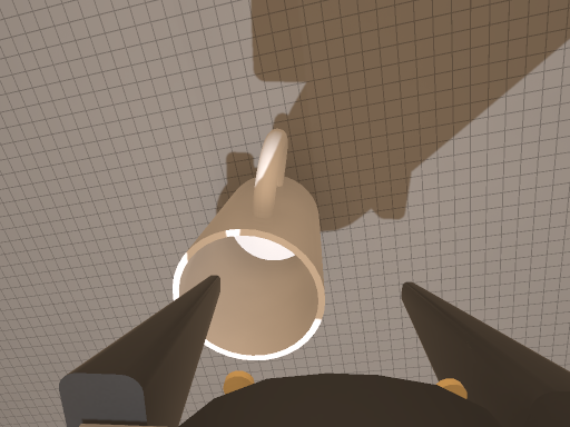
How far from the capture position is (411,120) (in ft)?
0.680

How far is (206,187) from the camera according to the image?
9.17 inches

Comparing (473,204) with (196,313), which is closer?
(196,313)

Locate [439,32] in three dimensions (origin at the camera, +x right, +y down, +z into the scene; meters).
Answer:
(0.091, -0.107, 0.190)

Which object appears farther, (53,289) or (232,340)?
(53,289)

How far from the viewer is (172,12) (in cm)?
19.6

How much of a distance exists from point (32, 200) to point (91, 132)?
78 mm

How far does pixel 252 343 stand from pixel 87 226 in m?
0.174

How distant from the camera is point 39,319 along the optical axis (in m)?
0.287

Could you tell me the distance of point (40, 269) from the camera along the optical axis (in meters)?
0.268

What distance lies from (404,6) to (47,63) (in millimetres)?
229

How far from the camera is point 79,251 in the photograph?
25.9 centimetres

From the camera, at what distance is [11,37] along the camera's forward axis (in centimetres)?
20.8

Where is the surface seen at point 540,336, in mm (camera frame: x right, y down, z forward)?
(203, 98, 254)

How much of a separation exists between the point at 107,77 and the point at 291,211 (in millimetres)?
157

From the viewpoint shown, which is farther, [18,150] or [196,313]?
[18,150]

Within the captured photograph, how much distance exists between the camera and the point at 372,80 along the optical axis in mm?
201
